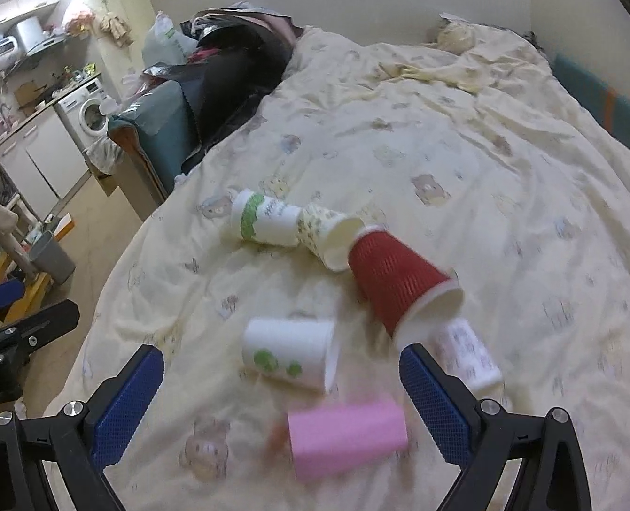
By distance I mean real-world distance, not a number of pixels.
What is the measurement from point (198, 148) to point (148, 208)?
0.46 meters

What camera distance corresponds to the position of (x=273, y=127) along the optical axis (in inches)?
21.49

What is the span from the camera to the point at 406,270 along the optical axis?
257 mm

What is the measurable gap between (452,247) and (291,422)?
0.907 feet

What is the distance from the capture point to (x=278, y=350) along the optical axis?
23.9 centimetres

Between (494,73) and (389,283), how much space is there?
1.03 metres

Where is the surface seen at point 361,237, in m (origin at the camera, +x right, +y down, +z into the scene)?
(0.051, -0.020, 0.317)

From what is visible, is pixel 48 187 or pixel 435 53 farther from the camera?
pixel 48 187

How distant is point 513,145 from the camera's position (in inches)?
18.78

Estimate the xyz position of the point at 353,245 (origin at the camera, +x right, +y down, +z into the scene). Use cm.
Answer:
(4.3, -1.1, 31.9)

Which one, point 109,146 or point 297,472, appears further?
point 109,146

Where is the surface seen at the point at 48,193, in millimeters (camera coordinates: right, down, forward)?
(-2123, -542, 1548)

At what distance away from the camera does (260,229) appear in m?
0.35

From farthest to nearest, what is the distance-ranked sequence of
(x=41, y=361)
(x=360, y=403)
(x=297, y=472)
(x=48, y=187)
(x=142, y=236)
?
(x=48, y=187) > (x=41, y=361) > (x=142, y=236) > (x=360, y=403) > (x=297, y=472)

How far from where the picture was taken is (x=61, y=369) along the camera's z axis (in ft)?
2.61

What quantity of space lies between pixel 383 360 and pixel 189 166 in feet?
1.71

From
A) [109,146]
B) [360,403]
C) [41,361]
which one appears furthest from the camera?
[41,361]

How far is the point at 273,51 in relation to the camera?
2.831ft

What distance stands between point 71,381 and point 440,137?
0.76 meters

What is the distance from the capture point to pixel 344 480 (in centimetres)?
20.1

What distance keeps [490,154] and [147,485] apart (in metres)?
0.74

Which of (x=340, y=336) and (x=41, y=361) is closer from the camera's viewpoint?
(x=340, y=336)

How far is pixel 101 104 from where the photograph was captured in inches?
26.12
